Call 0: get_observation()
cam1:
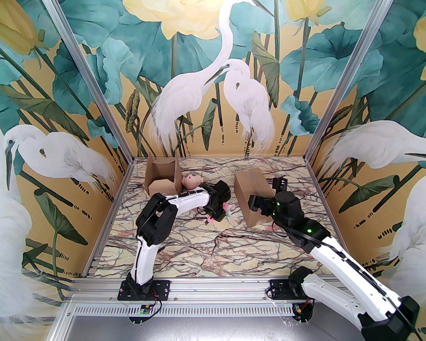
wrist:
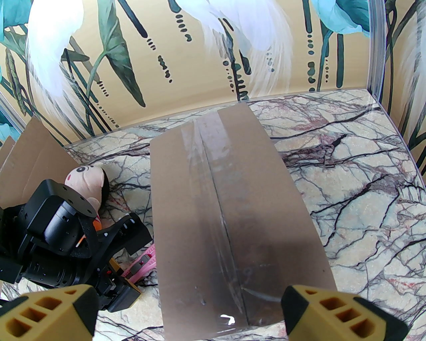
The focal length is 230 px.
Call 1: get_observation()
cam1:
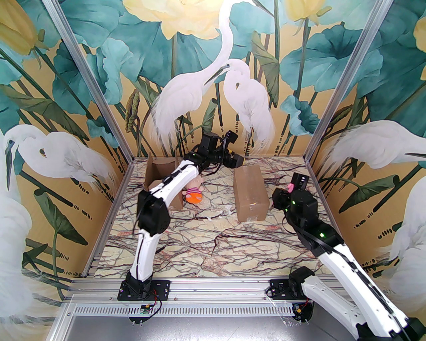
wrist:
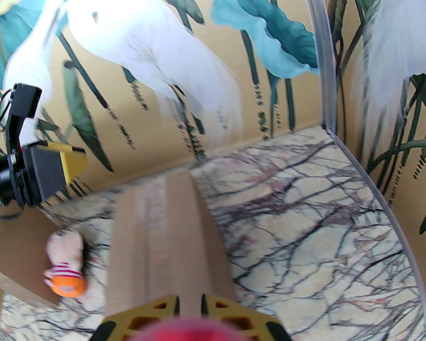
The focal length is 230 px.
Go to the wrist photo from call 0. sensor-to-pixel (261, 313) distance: 13.0 centimetres.
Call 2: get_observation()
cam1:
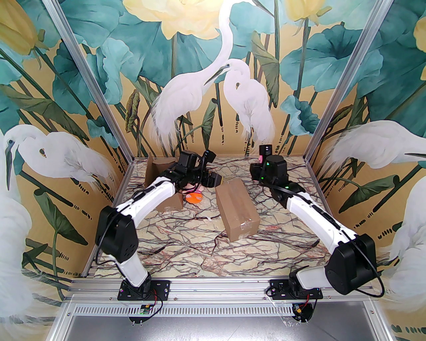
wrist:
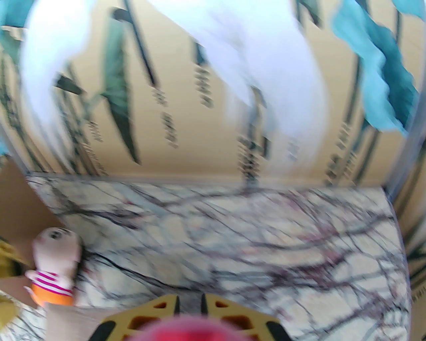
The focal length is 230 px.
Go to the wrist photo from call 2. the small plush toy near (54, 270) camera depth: 30.6 centimetres.
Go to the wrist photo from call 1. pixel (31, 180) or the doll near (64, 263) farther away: The doll near (64, 263).
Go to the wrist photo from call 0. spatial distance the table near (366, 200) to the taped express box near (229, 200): 27.5 centimetres.
